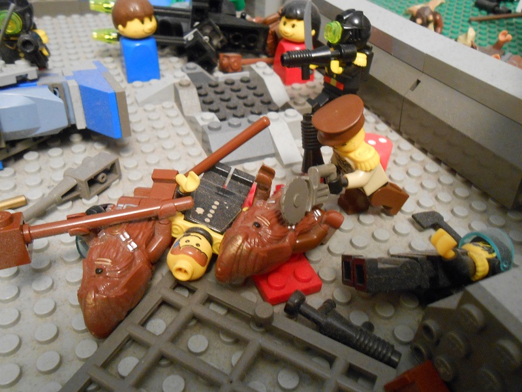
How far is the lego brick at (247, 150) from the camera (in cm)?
17.2
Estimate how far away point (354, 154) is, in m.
0.125
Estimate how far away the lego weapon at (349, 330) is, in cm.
10.9
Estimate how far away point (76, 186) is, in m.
0.140
